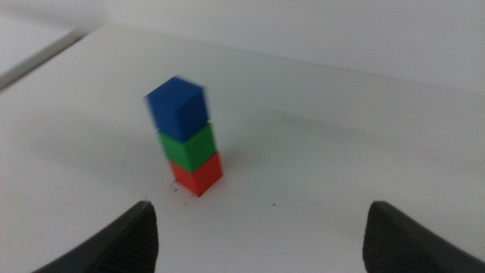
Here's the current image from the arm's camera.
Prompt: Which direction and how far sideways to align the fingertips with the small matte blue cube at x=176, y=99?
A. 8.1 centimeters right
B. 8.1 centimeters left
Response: B

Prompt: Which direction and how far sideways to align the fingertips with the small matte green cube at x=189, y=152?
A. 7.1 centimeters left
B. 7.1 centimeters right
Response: A

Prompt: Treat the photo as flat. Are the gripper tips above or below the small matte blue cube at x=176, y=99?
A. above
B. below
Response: B

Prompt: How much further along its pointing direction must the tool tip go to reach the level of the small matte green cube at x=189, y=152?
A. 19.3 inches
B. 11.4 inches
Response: B

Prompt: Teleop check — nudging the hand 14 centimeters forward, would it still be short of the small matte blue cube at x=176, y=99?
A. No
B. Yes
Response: B

